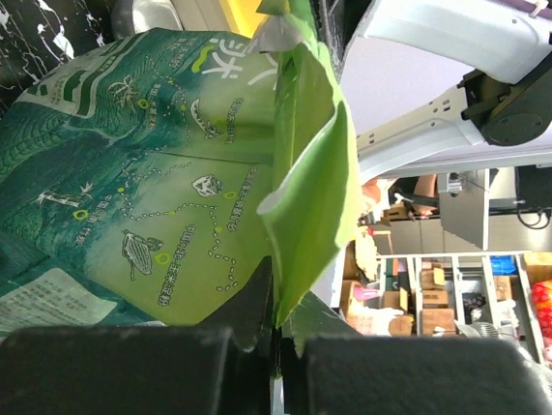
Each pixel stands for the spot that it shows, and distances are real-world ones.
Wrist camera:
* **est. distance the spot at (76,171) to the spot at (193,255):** 76 millimeters.
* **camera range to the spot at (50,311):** 170 millimeters.
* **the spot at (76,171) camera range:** 181 millimeters.
